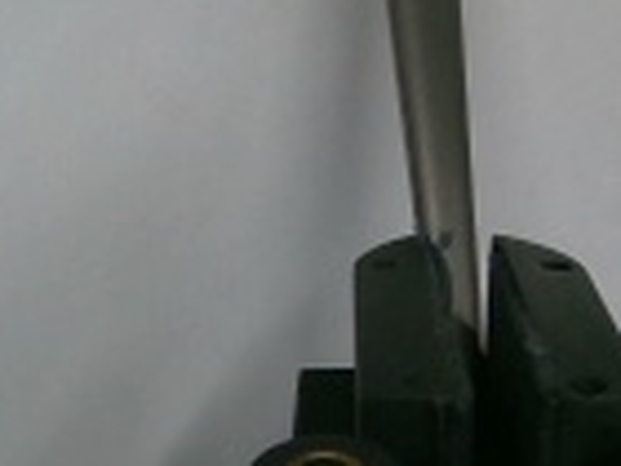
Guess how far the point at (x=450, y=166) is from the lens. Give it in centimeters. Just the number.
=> 12.3
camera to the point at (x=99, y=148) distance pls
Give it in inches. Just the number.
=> 6.3
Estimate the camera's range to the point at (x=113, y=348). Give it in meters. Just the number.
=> 0.143
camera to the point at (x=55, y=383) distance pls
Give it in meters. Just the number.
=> 0.140
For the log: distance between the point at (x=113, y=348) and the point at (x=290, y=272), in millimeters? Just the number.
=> 29
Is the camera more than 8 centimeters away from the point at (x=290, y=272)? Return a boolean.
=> true
